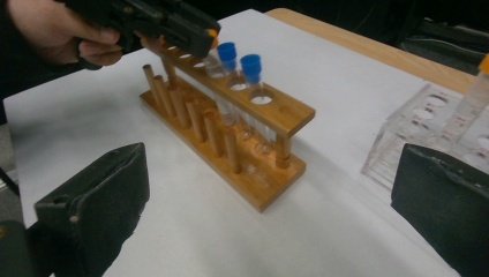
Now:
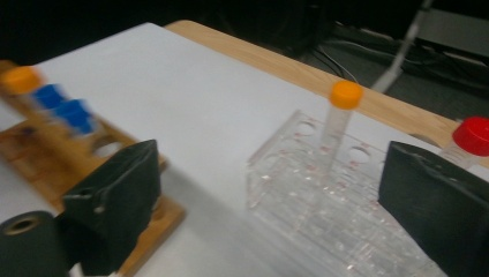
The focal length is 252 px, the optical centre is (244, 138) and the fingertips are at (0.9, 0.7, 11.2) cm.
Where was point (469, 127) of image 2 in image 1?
out of view
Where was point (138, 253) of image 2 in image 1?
[272, 191]
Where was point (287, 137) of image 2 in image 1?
[419, 107]
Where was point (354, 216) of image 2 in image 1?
out of view
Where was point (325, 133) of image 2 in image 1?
[465, 104]
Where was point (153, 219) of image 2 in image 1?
[282, 167]
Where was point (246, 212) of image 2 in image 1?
[359, 176]
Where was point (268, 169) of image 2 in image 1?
[399, 131]
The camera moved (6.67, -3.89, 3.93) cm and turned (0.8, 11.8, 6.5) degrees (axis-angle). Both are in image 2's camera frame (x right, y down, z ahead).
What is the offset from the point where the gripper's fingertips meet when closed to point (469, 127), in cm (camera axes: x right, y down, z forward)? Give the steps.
Match in image 1: out of view, so can't triangulate
Depth ~ 13.7 cm
Right of the camera ~ 12.4 cm
Down from the camera ~ -0.6 cm
Offset = (right, down, depth) - fingertips = (12.4, -0.6, 13.7) - (0.9, 0.7, 11.2) = (11.5, -1.3, 2.5) cm
Between the fingers? no
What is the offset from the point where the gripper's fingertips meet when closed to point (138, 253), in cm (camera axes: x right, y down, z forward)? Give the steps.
Match in image 1: (272, 191)
Lens distortion: small
Corrected for the turn = (272, 191) rotated by (-0.8, -11.8, -6.5) degrees = (226, 194)
Parallax in x = 226 - 138 = 88 px
Pixels from centre = 226 - 244 = -18 px
Depth = (focal length * move right - pixels from centre * move ahead) / parallax = (252 * 6.67 - (-18) * 3.93) / 88 = (1680.84 - (-70.74)) / 88 = 1751.58 / 88 = 19.9 cm
Right of the camera = (x - centre x) * depth / focal length = (138 - 244) * 19.9 / 252 = -8.4 cm
Down from the camera = (y - centre y) * depth / focal length = (253 - 138) * 19.9 / 252 = 9.1 cm
Offset = (right, down, depth) - fingertips = (-8.4, 9.1, 19.9) - (0.9, 0.7, 11.2) = (-9.3, 8.4, 8.7) cm
Between the fingers? no
